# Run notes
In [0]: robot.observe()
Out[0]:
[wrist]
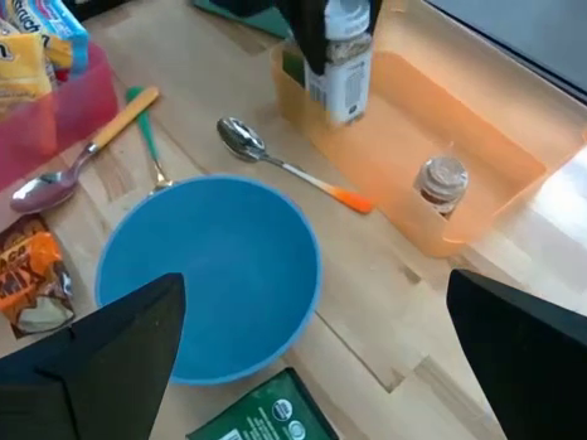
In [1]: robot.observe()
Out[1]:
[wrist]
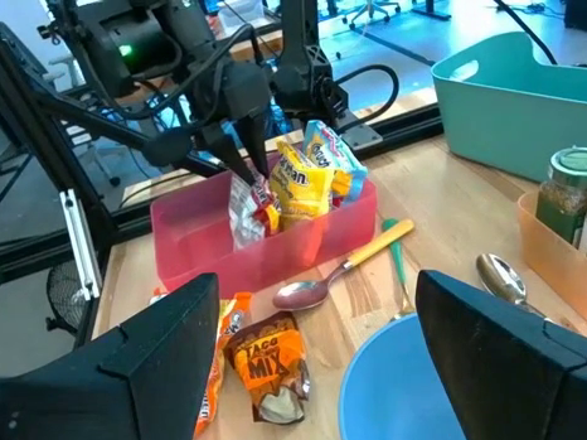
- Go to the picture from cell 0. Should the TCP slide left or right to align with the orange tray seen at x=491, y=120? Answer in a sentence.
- The answer is right.
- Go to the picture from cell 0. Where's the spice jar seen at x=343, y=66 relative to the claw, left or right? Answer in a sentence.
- I'd say right.
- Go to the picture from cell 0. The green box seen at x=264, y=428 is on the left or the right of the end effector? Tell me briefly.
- Should be left.
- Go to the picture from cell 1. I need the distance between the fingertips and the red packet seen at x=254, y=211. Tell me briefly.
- About 35.1 cm.
